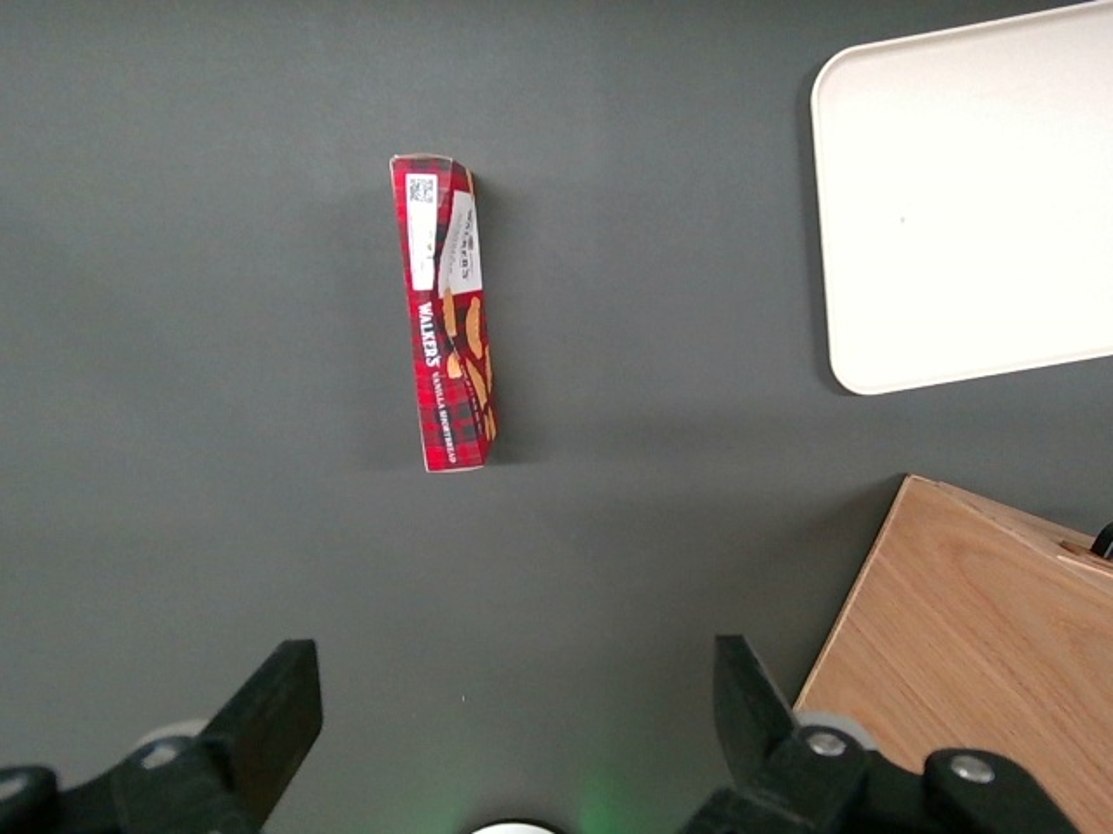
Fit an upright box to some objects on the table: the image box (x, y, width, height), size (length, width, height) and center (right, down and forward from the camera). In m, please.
- red Walkers cookie box: [391, 155, 106, 318]; [0.206, 0.046, 0.110]; [-0.075, -0.075, 0.499] m

